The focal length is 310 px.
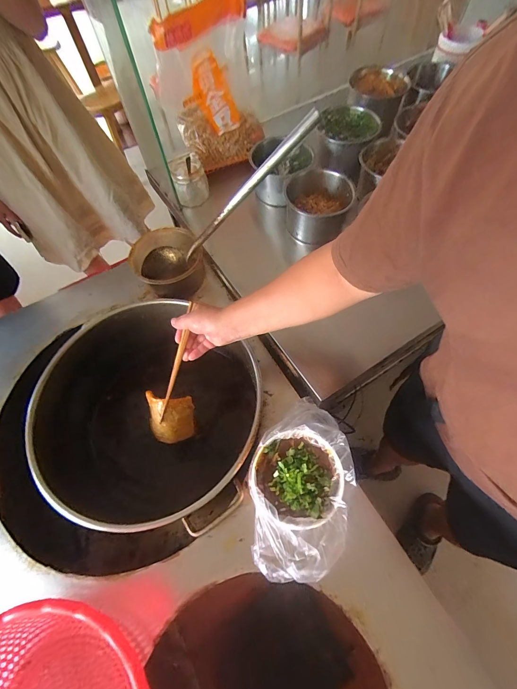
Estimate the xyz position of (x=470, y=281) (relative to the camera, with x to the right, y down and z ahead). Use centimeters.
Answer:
(16.6, -4.9, 23.9)

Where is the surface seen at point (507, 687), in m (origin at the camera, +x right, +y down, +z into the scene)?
(0.710, 0.978, 0.875)

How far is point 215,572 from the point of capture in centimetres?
46.2

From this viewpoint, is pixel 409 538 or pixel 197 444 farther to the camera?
pixel 409 538

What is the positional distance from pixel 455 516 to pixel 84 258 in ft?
4.184

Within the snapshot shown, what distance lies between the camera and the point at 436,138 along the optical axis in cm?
21.7

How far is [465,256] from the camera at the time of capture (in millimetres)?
236

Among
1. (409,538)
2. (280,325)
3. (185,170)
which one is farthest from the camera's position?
(409,538)

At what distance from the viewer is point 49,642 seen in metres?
0.427

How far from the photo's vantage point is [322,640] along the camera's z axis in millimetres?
612

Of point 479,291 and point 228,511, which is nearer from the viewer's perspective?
point 479,291

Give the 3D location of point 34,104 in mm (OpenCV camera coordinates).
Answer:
(-531, -568, 726)

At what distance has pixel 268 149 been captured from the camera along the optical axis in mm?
735

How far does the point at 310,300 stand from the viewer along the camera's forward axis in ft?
1.457

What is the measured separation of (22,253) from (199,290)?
2.465ft

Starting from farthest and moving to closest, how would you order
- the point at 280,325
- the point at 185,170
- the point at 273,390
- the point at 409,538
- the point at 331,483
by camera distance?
the point at 409,538
the point at 185,170
the point at 273,390
the point at 280,325
the point at 331,483

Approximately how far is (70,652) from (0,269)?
1.083 meters

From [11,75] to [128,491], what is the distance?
3.152 feet

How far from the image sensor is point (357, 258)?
35.7 cm

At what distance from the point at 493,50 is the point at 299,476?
44.3cm

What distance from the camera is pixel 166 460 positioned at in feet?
2.172

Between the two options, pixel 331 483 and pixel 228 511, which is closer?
pixel 331 483

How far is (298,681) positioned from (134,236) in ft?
3.949
